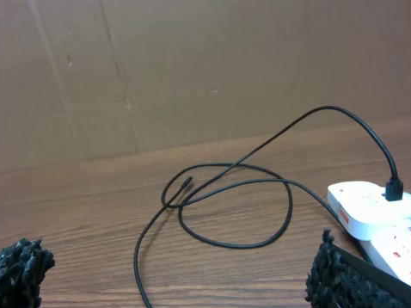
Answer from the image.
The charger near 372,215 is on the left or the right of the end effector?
Right
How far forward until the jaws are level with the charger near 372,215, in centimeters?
15.6 centimeters
